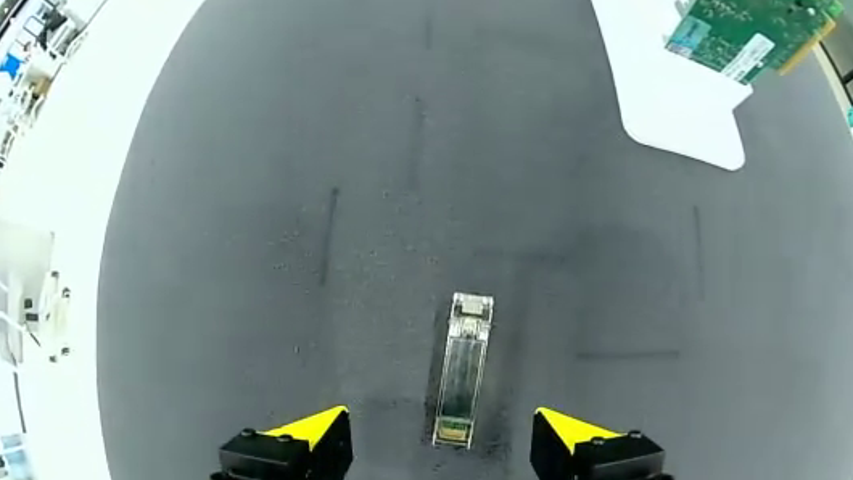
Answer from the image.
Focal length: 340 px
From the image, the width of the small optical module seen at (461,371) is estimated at 15 mm.
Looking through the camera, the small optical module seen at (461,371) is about 117 mm away.
